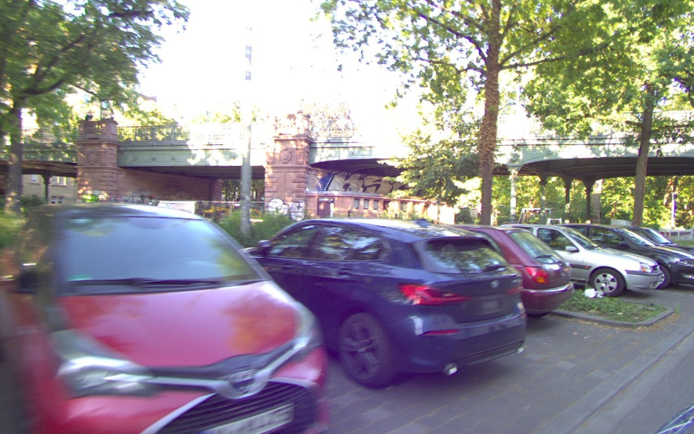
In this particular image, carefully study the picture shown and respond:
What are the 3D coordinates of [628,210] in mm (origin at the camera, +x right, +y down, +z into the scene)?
(26235, -536, 43240)

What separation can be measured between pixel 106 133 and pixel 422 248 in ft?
108

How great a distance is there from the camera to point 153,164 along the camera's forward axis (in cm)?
3126

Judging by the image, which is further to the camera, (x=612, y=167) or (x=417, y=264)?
(x=612, y=167)

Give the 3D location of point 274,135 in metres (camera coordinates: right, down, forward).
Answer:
(-4.79, -5.11, 28.30)

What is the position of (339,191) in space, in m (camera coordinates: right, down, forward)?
(-0.51, -1.56, 27.79)

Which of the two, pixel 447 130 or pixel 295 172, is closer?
pixel 447 130

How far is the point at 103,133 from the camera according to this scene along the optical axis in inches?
1205

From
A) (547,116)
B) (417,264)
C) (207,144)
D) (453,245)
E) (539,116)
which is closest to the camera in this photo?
(417,264)

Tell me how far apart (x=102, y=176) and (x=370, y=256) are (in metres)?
32.3

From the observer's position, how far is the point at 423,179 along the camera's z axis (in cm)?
1866

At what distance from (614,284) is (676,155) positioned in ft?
83.1

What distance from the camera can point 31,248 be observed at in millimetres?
3810

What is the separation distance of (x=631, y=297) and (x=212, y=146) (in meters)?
27.2

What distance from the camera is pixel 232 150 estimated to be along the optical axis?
3037 centimetres

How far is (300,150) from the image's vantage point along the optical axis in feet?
92.3

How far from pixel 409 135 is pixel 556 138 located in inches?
474

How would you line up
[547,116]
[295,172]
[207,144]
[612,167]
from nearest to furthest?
[547,116] → [295,172] → [207,144] → [612,167]

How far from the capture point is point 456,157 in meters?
18.7

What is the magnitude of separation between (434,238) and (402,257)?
0.40 meters

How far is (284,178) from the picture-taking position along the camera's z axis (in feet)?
93.5

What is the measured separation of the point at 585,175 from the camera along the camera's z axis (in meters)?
35.1

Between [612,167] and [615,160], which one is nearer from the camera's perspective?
[615,160]
